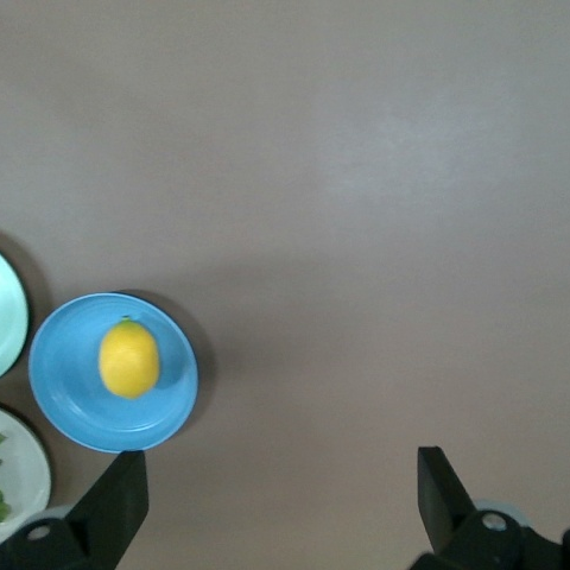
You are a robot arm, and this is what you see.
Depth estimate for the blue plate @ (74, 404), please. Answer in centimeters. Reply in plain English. From the viewpoint of this photo, the blue plate @ (74, 404) is 54.8cm away.
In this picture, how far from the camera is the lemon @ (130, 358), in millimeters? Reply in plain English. The distance from the camera to the lemon @ (130, 358) is 489mm.
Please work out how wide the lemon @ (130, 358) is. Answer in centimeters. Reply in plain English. The physical width of the lemon @ (130, 358) comes out to 6.1cm.
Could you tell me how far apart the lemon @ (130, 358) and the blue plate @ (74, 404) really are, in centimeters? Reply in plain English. As the crow flies, the lemon @ (130, 358) to the blue plate @ (74, 404) is 12.7cm.
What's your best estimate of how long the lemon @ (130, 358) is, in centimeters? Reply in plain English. In the real world, the longest dimension of the lemon @ (130, 358) is about 8.7cm.
